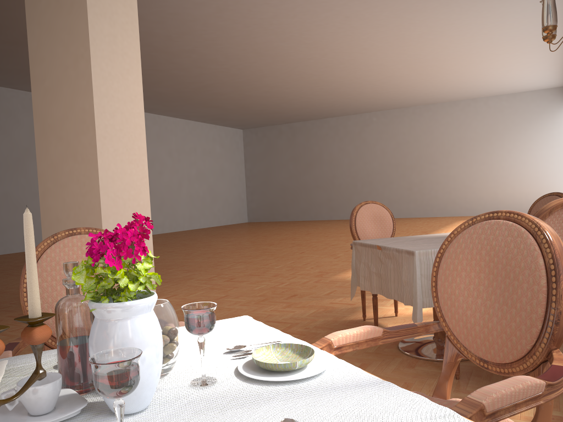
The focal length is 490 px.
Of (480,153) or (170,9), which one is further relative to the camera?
(480,153)

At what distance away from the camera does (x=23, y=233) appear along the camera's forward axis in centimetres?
1206

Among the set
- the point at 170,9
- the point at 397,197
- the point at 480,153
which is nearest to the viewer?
the point at 170,9

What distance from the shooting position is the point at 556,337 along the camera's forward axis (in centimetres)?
108

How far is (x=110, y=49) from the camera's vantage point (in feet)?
15.7

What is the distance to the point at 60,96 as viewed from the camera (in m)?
4.78

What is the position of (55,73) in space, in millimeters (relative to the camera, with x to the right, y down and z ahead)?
(-2222, -1409, 4799)

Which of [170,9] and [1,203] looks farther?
[1,203]

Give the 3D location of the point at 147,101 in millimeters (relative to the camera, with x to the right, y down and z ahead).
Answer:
(-3917, -3367, 14266)

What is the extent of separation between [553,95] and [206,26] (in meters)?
12.2

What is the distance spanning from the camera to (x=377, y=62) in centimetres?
1129

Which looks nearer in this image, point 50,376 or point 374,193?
point 50,376

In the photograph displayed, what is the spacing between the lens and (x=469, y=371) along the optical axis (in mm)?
2634

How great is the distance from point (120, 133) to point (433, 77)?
10.5 m

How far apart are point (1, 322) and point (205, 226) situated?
14128 millimetres

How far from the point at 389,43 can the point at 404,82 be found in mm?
3901

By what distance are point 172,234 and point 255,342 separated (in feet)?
49.3

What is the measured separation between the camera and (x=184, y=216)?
57.3 ft

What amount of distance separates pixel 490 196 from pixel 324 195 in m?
6.09

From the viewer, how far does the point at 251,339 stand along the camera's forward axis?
43.5 inches

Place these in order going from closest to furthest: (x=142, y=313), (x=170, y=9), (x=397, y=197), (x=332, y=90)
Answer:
(x=142, y=313), (x=170, y=9), (x=332, y=90), (x=397, y=197)

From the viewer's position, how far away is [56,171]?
488cm

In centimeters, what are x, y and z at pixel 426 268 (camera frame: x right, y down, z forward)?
(76, 27, 256)
